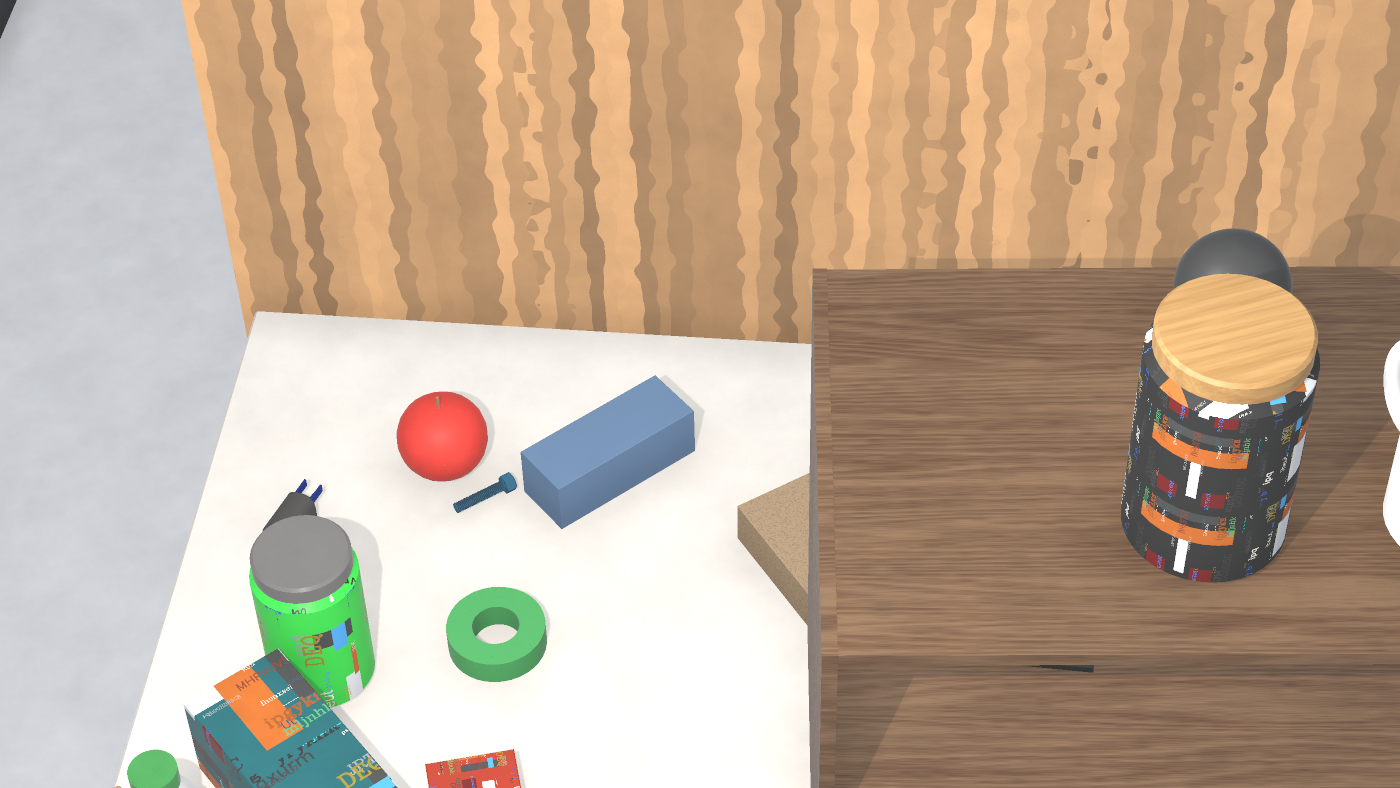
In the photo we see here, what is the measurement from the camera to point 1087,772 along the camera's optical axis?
1596 millimetres

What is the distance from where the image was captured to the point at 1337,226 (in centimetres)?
194.2

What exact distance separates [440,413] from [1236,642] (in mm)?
697

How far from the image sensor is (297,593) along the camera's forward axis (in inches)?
69.49

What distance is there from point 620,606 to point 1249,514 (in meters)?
0.592

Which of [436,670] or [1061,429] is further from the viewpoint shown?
[436,670]

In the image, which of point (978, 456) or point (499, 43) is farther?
point (499, 43)

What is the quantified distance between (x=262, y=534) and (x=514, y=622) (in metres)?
0.195

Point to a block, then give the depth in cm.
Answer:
(608,451), 195.2 cm

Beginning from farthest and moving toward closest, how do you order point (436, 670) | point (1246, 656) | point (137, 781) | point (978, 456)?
point (436, 670) → point (137, 781) → point (978, 456) → point (1246, 656)

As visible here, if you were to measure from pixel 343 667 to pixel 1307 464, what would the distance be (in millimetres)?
655

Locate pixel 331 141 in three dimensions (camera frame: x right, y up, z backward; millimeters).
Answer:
(-262, 180, -1981)

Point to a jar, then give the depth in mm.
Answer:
(1219, 427), 1383 mm

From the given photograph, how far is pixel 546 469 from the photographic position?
6.369 ft

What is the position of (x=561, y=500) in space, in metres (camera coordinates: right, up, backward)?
(-0.096, -0.074, -1.939)

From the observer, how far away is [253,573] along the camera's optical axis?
1778mm

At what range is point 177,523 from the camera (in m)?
2.822

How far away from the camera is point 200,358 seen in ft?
9.785

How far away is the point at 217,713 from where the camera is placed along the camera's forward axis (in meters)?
1.765
